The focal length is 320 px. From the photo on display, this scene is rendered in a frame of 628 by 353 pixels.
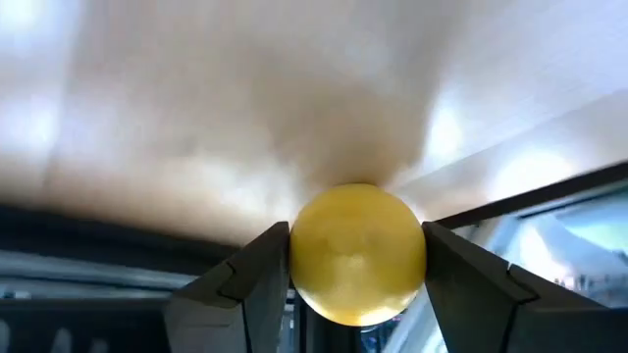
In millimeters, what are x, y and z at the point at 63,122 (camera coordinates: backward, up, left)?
(-73, 13, 59)

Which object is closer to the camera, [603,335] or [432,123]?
[603,335]

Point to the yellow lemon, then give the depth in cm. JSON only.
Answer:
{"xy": [358, 252], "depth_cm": 8.4}

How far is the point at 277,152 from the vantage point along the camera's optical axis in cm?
9.0

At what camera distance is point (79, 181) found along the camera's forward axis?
97 millimetres

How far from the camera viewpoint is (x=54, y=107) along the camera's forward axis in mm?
69

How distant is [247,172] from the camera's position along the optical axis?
0.098 m

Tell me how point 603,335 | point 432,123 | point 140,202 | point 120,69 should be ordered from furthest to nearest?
point 140,202 → point 432,123 → point 120,69 → point 603,335

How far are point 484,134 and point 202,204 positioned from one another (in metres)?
0.093

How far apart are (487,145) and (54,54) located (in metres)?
0.106

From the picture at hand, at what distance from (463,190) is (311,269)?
69 mm

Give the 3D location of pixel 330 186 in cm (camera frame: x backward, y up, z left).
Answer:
(-11.1, -0.3, -0.5)

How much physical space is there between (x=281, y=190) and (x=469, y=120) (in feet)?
0.204

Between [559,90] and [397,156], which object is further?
[397,156]

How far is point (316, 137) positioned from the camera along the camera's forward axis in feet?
0.280

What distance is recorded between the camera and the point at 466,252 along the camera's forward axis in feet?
0.258

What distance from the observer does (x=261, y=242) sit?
86 mm

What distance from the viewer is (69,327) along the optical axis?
35 mm
